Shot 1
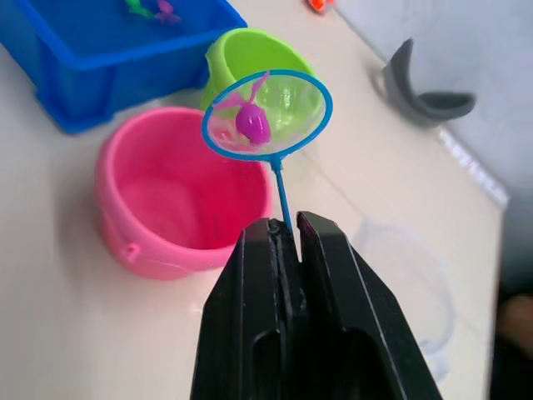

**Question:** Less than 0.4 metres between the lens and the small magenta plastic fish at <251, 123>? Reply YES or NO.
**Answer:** YES

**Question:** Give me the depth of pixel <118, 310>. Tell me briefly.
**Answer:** Looks like 0.239 metres.

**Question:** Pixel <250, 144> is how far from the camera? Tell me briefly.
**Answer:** Somewhere near 0.183 metres.

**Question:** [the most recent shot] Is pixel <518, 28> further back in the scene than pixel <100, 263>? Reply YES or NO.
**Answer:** YES

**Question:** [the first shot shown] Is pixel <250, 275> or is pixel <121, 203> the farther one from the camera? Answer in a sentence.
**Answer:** Pixel <121, 203> lies farther out.

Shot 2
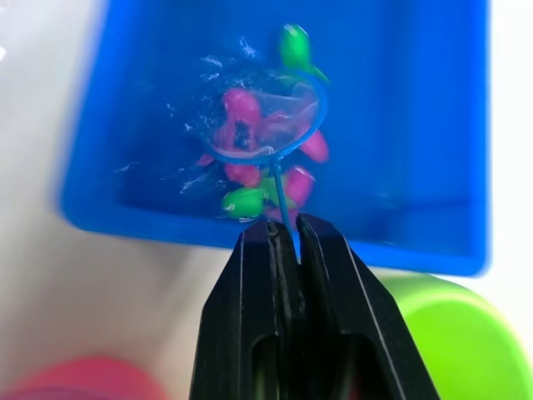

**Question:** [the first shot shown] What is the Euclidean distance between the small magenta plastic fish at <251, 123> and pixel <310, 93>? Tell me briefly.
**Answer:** Roughly 0.037 metres.

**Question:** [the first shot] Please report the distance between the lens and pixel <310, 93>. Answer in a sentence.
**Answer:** The camera is 0.187 metres from pixel <310, 93>.

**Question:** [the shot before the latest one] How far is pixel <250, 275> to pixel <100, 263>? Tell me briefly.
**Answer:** roughly 0.223 metres

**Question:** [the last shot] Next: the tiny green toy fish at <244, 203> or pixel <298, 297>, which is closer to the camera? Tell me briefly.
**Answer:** Pixel <298, 297>, by the look of it.

